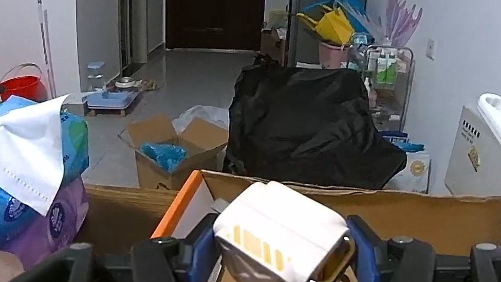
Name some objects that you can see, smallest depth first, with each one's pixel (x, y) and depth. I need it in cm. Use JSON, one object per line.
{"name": "black plastic bag", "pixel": [316, 127], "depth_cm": 135.8}
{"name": "cardboard box", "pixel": [202, 141], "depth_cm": 169.3}
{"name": "yellow bag", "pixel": [334, 27], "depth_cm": 235.6}
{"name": "cardboard box", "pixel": [272, 45], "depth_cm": 403.8}

